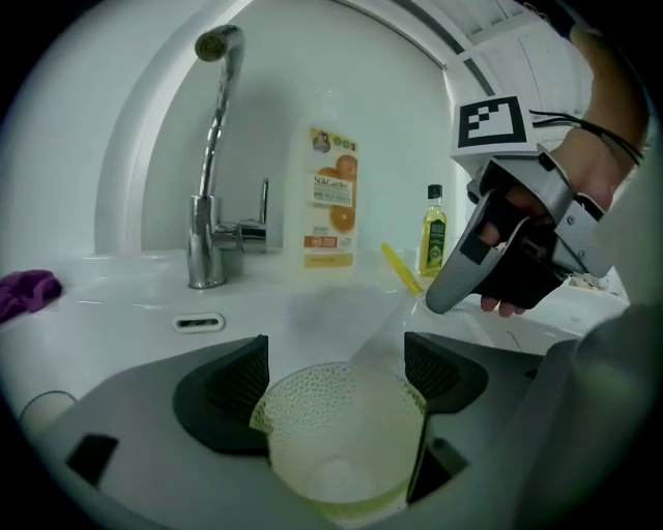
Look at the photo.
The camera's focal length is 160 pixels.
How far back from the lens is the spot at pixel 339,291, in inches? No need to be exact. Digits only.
8
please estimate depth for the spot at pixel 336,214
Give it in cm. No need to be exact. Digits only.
19
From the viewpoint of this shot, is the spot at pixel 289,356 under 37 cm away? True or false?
True.
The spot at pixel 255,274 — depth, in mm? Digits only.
214
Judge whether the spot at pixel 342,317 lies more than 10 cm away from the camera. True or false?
True.
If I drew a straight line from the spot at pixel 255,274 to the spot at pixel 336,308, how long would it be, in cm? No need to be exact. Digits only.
13
